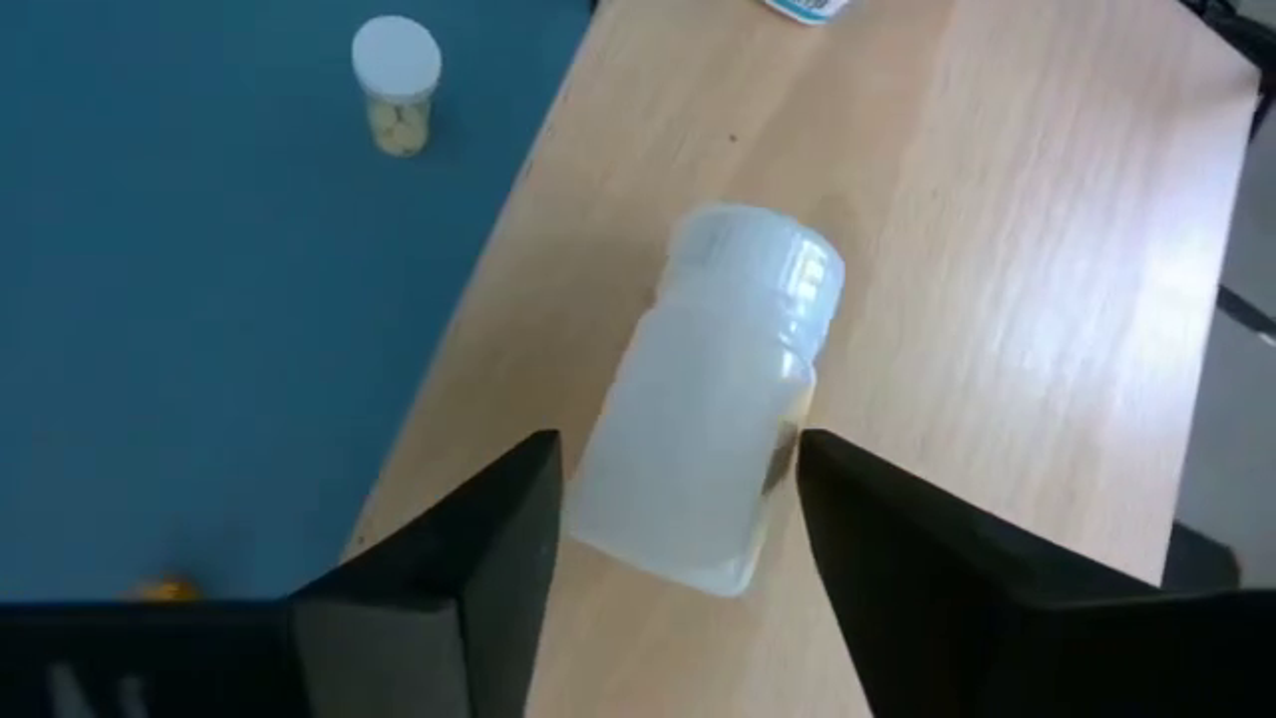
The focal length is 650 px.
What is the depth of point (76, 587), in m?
0.212
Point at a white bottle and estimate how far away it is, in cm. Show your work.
Pixel: (702, 469)
Edge pixels: (648, 573), (769, 209)
Size in pixels = √((769 - 648)² + (573 - 209)²) = 384 px
True size ≈ 6.1 cm
Depth = focal length · true size / size in pixels = 650 · 6.1 / 384 = 10.3 cm
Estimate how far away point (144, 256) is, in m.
0.227
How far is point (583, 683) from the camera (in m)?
0.121
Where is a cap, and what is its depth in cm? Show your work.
Pixel: (768, 270)
Edge pixels: (676, 230), (836, 306)
Size in pixels = √((836 - 676)² + (306 - 230)²) = 177 px
True size ≈ 3.0 cm
Depth = focal length · true size / size in pixels = 650 · 3.0 / 177 = 11.0 cm
